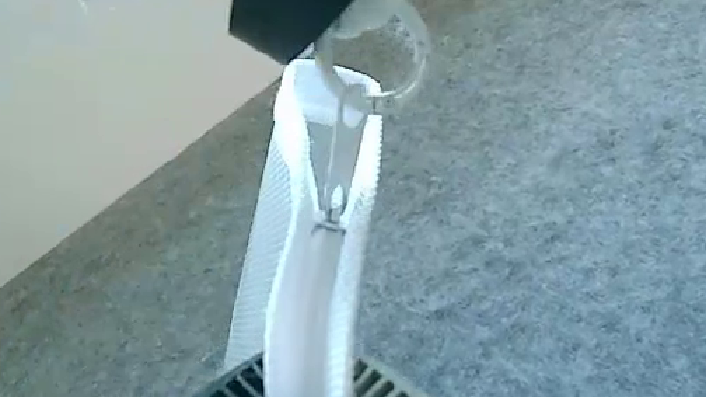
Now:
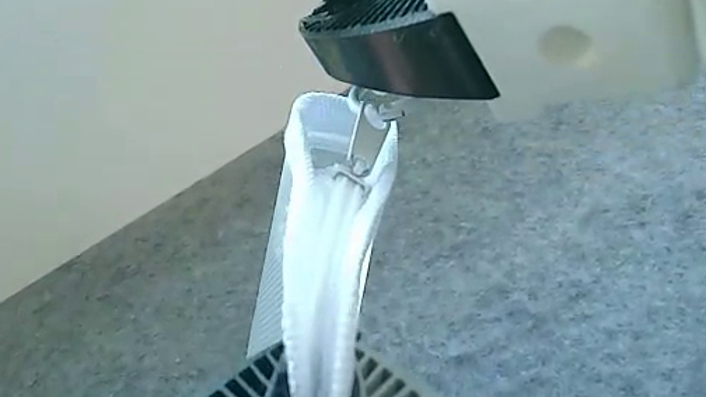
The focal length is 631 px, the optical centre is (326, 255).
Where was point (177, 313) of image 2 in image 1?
[155, 297]
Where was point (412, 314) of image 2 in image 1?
[389, 274]
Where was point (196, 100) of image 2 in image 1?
[154, 78]
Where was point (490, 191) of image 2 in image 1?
[459, 142]
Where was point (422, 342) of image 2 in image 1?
[401, 301]
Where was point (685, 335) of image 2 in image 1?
[662, 267]
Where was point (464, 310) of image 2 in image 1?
[441, 264]
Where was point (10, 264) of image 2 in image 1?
out of view
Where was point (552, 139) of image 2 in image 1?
[516, 84]
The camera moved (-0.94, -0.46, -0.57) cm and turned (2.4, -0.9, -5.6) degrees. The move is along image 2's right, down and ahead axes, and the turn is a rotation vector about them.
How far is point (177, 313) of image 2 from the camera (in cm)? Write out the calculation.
Same point in image 1: (155, 297)
Lens distortion: small
With the camera's turn undone = (155, 297) rotated by (-2.4, 0.9, 5.6) degrees = (161, 307)
Parallax in x = 161 − 177 = -16 px
Pixels from centre = 161 − 326 = -165 px
Depth = (focal length × move right − pixels from centre × move ahead) ÷ parallax = (631 × (-0.94) − (-165) × (-0.57)) ÷ (-16) = (-593.14 − 94.05) ÷ (-16) = -687.19 ÷ (-16) = 42.9 cm
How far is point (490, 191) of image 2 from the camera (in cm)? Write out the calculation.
Same point in image 1: (459, 142)
Lens distortion: small
With the camera's turn undone = (459, 142) rotated by (-2.4, 0.9, 5.6) degrees = (478, 183)
Parallax in x = 478 − 490 = -12 px
Pixels from centre = 478 − 326 = 152 px
Depth = (focal length × move right − pixels from centre × move ahead) ÷ parallax = (631 × (-0.94) − 152 × (-0.57)) ÷ (-12) = (-593.14 − (-86.64)) ÷ (-12) = -506.5 ÷ (-12) = 42.2 cm
